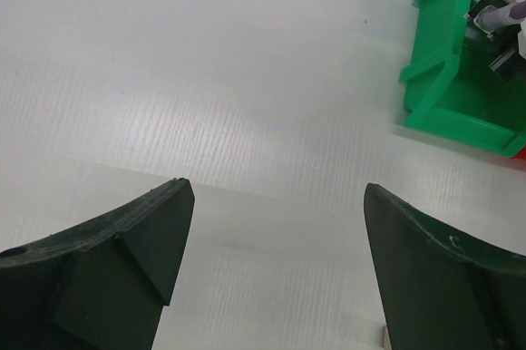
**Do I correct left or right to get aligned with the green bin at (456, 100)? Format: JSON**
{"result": "right"}

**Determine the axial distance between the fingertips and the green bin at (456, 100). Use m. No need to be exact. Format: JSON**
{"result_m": 0.19}

